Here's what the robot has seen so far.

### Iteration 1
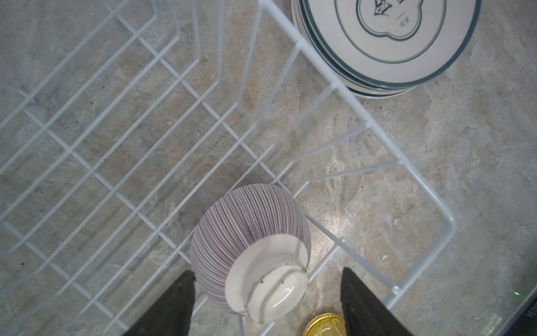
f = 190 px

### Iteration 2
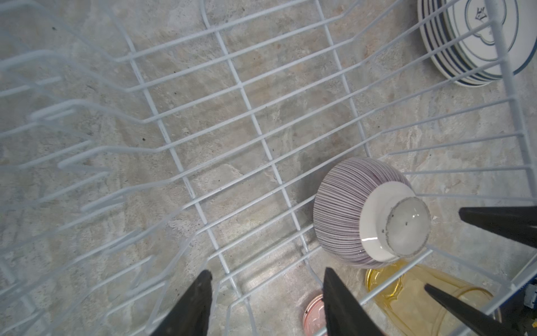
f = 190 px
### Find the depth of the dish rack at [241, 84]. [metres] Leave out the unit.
0.179

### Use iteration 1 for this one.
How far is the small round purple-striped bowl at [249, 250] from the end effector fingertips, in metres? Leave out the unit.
0.038

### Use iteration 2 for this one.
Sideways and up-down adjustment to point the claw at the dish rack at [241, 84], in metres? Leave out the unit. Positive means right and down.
[-0.019, -0.078]

